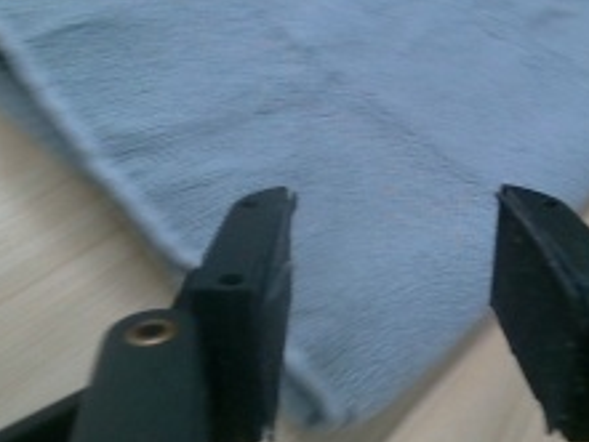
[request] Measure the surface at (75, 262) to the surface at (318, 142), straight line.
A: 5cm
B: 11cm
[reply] B
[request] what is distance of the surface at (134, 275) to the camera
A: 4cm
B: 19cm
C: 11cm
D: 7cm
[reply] B
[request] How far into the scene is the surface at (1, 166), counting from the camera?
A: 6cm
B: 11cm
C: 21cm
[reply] C
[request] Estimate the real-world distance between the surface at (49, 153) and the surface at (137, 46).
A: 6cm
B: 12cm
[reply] A
